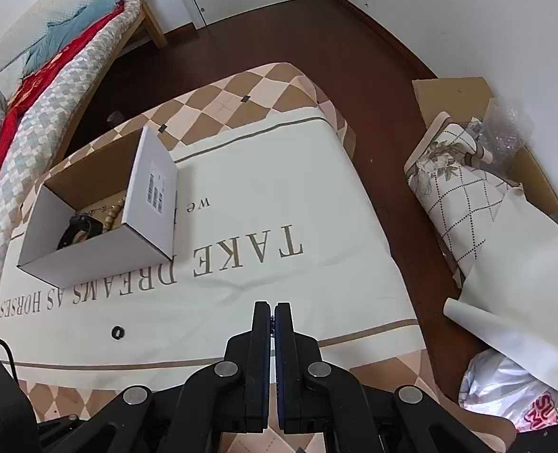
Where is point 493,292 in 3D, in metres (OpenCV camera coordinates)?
(0.369, 0.109, 0.394)

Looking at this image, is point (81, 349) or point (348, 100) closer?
point (81, 349)

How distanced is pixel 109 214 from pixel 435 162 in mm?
572

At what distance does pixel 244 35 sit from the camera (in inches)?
56.73

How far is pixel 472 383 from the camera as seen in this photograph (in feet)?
1.376

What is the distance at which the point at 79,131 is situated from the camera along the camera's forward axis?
141.1cm

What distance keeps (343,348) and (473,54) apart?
2.750 ft

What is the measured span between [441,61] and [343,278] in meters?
0.939

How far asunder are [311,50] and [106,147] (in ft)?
4.030

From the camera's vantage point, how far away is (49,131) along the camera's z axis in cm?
58.8

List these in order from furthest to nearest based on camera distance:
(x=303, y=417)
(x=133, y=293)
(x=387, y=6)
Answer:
(x=387, y=6)
(x=133, y=293)
(x=303, y=417)

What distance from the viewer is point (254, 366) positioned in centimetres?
8.3

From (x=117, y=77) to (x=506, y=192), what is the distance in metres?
2.254

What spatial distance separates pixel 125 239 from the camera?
21.4 centimetres

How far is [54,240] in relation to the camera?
287 mm

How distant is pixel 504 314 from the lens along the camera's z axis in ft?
1.208

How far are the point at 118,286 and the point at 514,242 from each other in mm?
610

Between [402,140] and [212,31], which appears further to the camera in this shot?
[212,31]

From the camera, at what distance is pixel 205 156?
317 millimetres

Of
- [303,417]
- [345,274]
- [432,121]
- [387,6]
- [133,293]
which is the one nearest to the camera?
[303,417]

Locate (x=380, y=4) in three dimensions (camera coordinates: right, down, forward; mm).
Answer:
(459, -997, 971)

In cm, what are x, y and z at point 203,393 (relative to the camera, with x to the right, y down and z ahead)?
(-2.0, 4.4, 6.6)

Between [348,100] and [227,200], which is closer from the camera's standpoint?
[227,200]
